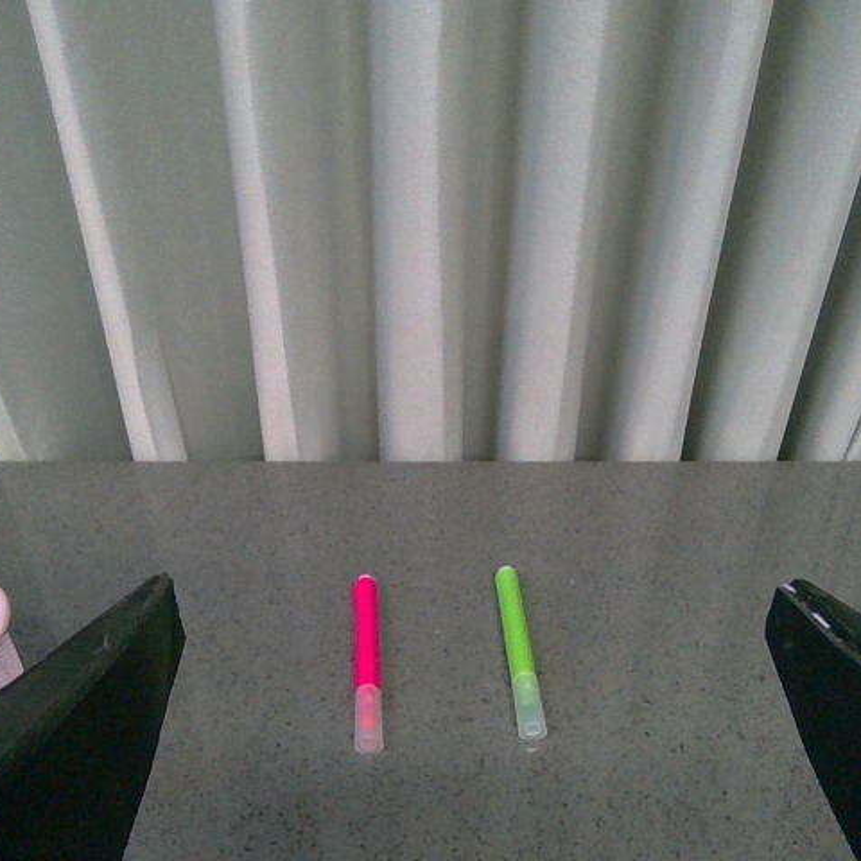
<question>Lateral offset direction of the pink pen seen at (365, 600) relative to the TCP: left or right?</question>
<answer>Hmm, left.</answer>
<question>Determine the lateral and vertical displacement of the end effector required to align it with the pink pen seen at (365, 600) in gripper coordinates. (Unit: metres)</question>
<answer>The sideways and vertical offset from the gripper's axis to the pink pen seen at (365, 600) is 0.035 metres left and 0.262 metres down.</answer>
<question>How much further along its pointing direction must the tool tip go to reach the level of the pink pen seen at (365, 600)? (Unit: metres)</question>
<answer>The pink pen seen at (365, 600) is 0.284 metres ahead.</answer>
